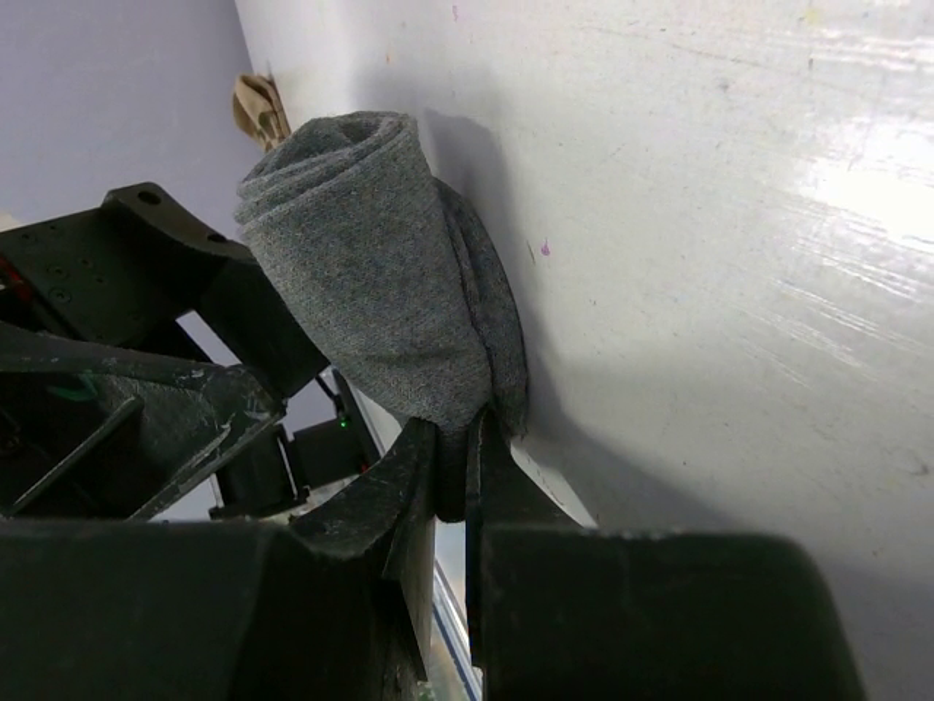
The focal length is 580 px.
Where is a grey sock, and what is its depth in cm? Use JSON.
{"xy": [381, 259], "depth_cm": 12.3}
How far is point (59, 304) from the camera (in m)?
0.188
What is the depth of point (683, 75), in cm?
6.8
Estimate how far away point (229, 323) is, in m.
0.214
